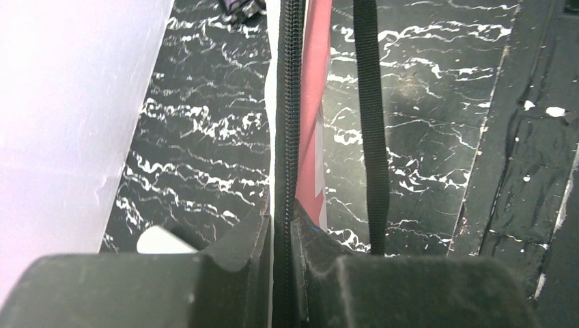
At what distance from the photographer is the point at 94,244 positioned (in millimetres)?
709

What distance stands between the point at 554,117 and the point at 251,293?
0.470 m

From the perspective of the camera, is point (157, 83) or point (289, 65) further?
point (157, 83)

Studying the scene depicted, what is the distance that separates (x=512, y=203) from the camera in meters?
0.377

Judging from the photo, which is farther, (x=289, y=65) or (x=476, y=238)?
(x=476, y=238)

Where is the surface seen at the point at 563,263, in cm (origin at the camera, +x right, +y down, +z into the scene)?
(32.8, 11.3, 34.3)

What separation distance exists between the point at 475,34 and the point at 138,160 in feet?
2.298

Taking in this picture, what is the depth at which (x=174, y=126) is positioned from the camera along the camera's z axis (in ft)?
2.171

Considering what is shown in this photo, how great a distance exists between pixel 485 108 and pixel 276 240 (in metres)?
0.417

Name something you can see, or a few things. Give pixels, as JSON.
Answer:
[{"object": "black zipper band", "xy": [290, 102]}]

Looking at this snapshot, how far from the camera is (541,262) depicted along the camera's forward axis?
35.4 cm

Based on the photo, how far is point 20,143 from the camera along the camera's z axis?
0.546 metres

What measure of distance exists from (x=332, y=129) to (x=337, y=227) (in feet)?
0.525

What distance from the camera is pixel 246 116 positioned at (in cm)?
57.7

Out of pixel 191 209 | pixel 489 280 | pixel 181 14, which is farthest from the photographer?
pixel 181 14

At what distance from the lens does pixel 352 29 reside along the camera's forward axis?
50.4 cm

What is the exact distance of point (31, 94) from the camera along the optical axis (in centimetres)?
54.0

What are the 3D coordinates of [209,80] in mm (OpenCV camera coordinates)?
(-158, -185, 634)
